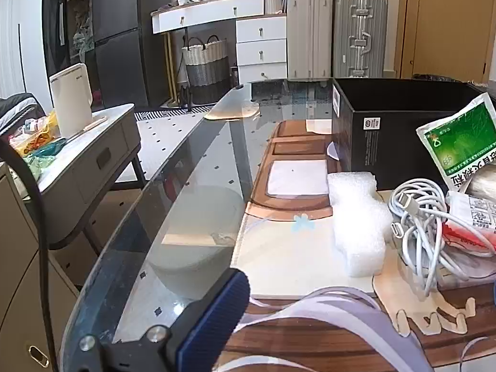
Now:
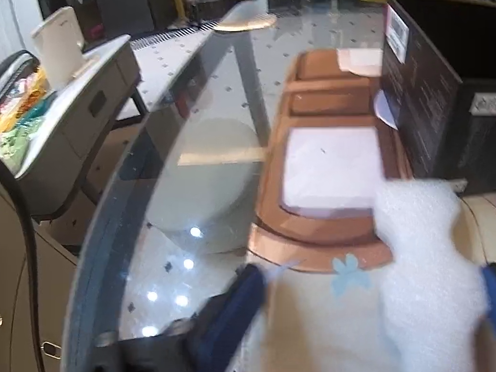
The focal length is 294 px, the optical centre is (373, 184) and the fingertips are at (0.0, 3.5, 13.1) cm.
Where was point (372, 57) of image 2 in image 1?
[328, 123]
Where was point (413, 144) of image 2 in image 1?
[344, 162]
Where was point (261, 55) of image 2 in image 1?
[247, 138]
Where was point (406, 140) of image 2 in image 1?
[342, 163]
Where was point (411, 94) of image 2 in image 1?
[342, 134]
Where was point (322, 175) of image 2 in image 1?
[291, 180]
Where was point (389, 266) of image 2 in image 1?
[327, 217]
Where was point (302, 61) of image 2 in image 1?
[282, 126]
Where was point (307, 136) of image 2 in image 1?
[283, 164]
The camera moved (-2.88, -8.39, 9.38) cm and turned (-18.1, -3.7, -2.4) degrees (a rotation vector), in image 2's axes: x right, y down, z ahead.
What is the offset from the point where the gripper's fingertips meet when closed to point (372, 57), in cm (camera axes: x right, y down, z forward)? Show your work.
Match in image 1: (328, 123)
Lens distortion: too large to triangulate
Estimated depth ≈ 25.3 cm
Right of the camera ≈ -0.1 cm
Down from the camera ≈ -11.7 cm
Offset = (right, down, depth) - fingertips = (-0.1, -11.7, 25.3) - (0.0, 3.5, 13.1) = (-0.1, -15.2, 12.2) cm
Between the fingers? no
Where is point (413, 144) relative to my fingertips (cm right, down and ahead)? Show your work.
Match in image 1: (344, 162)
Lens distortion: small
Without the rotation = (344, 162) rotated by (18.1, 3.7, 2.4) degrees = (365, 62)
Disparity in y = 62 - 144 = -82 px
Pixels from centre = 62 - 184 = -122 px
Depth = (focal length · move down - pixels from centre · move ahead) / disparity = (294 · (-8.39) - (-122) · 9.38) / (-82) = (-2466.66 - (-1144.36)) / (-82) = -1322.3 / (-82) = 16.1 cm
Right of the camera = (x - centre x) · depth / focal length = (413 - 373) · 16.1 / 294 = 2.2 cm
Down from the camera = (y - centre y) · depth / focal length = (144 - 184) · 16.1 / 294 = -2.2 cm
Offset = (right, down, depth) - fingertips = (2.2, -2.2, 16.1) - (0.0, 3.5, 13.1) = (2.2, -5.7, 3.0) cm
Between the fingers? no
